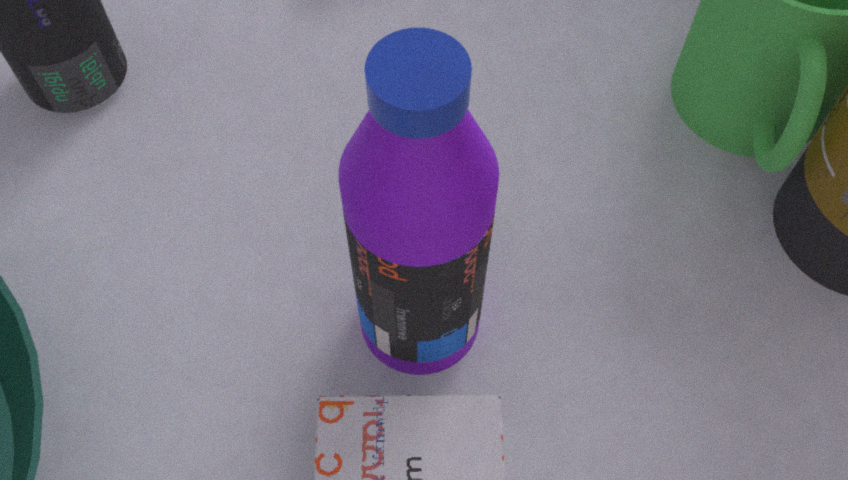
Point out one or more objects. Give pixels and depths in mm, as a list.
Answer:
- bottle (419, 203): 267 mm

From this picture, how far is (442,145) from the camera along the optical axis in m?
0.256

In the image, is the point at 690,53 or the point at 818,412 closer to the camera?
the point at 818,412

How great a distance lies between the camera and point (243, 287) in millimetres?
400

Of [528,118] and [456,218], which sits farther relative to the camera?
[528,118]

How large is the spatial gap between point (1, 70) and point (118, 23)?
0.065 m

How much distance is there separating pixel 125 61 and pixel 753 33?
30.8 centimetres

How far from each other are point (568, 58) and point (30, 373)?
303 millimetres

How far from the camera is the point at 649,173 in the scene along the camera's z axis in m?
0.431

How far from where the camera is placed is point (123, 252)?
40.9 cm

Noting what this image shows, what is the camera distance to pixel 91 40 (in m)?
0.416

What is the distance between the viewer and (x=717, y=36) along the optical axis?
0.394 meters

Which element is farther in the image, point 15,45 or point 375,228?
point 15,45

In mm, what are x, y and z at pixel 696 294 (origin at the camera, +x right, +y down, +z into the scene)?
(125, 25, 399)

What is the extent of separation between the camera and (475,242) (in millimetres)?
293

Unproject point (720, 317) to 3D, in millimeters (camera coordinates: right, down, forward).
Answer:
(134, 35, 393)

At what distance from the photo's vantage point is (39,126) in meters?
0.445

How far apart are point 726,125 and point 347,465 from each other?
0.798ft
